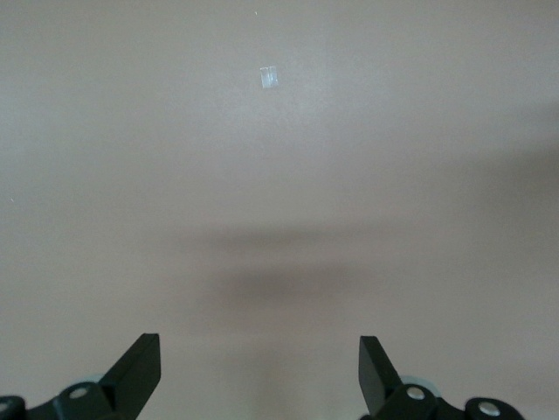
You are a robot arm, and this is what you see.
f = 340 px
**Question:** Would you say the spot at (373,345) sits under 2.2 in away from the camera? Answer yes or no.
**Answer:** no

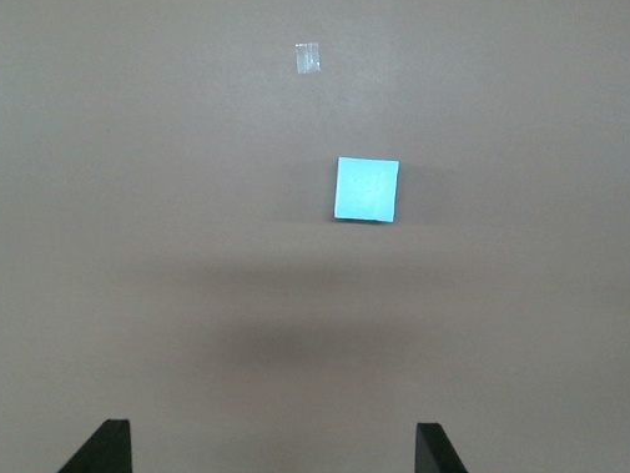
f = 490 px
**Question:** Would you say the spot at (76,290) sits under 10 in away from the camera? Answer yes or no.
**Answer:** no

